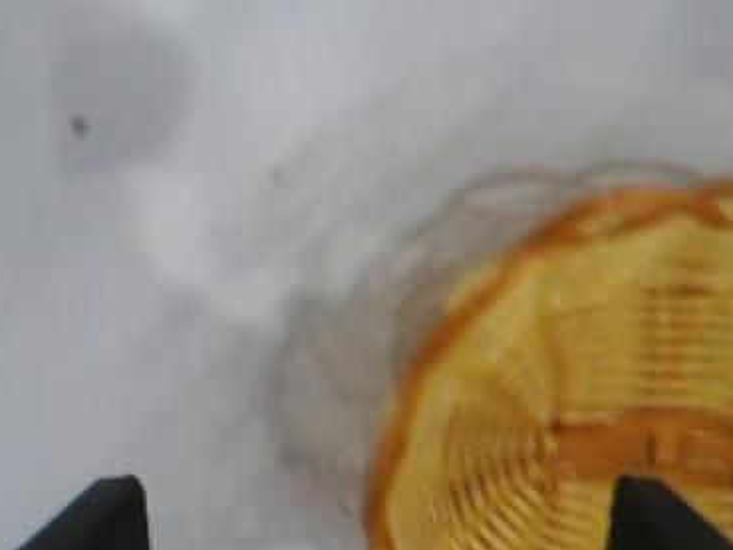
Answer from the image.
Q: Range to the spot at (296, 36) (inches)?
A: approx. 8.0 in
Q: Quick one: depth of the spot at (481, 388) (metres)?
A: approx. 0.195 m
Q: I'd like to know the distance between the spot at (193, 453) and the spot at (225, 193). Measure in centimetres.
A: approx. 5.6 cm
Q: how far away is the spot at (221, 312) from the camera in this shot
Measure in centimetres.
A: approx. 21.2 cm
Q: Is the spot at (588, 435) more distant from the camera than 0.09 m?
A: yes
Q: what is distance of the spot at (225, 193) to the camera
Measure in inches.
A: approx. 8.1 in
